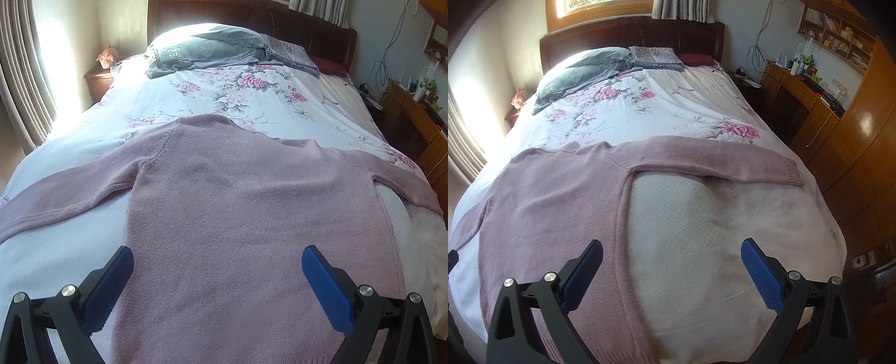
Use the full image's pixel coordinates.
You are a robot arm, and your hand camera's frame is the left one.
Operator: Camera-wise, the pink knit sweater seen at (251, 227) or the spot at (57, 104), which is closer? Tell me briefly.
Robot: That's the pink knit sweater seen at (251, 227).
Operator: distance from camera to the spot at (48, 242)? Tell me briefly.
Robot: Its depth is about 24.8 centimeters.
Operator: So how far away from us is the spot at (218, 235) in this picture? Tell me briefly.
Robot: Estimated at 27.6 centimeters.
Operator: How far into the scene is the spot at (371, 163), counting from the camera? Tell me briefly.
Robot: The depth is 40.5 centimeters.
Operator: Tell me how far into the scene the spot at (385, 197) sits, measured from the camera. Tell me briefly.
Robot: Maybe 32.3 centimeters.
